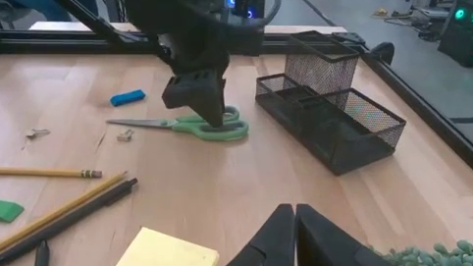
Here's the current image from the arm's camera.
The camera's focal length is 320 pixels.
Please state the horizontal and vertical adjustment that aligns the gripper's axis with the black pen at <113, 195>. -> left: 0.172 m / down: 0.088 m
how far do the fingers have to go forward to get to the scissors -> 0.335 m
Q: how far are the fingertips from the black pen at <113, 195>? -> 0.282 m
